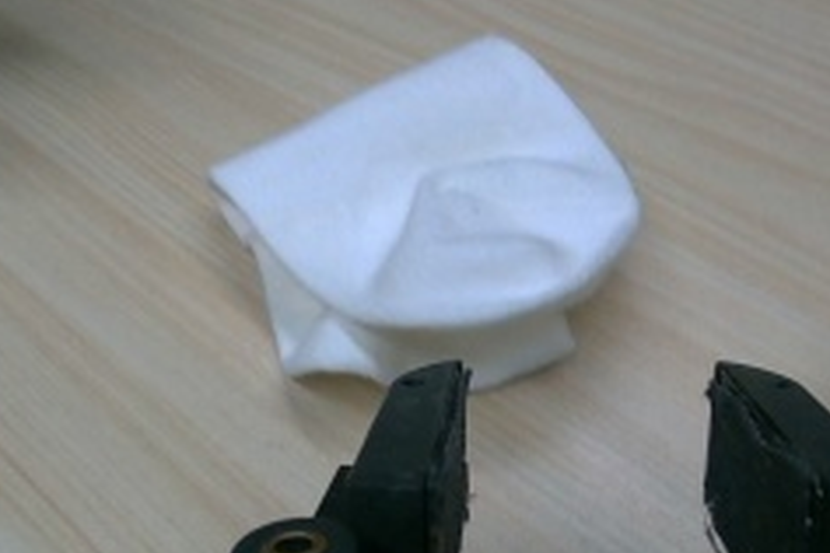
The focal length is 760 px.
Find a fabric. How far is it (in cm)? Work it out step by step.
Location: (432, 211)
Endpoints: (270, 309), (612, 157)
Span in the image = sqrt((612 - 270)^2 + (309 - 157)^2) = 374 px
Real span: about 8.3 cm
Distance from the camera = focal length * real span / span in the image = 760 * 8.3 / 374 = 16.9 cm
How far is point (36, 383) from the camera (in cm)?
15.9
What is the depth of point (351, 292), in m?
0.149
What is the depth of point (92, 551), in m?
0.139
